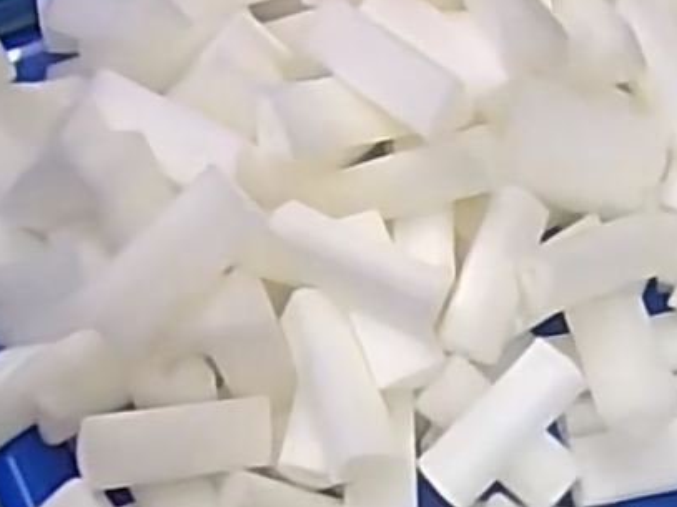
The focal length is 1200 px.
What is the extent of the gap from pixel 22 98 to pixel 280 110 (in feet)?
0.24

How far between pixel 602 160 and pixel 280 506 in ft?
0.40

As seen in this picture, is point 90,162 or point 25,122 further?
point 25,122

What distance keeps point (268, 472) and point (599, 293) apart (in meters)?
0.10

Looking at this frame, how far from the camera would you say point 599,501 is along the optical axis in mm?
312

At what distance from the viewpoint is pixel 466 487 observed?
11.71 inches

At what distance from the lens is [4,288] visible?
31.3cm

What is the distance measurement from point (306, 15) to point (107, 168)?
0.262 ft

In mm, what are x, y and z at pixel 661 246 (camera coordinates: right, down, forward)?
(89, -2, 323)

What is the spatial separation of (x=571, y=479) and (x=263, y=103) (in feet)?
0.41

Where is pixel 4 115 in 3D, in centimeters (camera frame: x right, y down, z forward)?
(-8.8, -3.6, 32.3)

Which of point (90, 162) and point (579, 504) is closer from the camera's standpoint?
point (90, 162)

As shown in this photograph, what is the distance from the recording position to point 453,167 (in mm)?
301

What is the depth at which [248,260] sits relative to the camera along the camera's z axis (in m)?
0.29

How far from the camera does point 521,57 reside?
0.30 metres

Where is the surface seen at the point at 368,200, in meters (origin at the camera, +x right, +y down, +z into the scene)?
(0.008, -0.014, 0.308)

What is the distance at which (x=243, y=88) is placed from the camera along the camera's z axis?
0.30 metres

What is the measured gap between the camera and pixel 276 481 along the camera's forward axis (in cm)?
29.9

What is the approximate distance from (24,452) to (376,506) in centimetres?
9.3

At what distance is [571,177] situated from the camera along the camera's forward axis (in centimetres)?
31.5
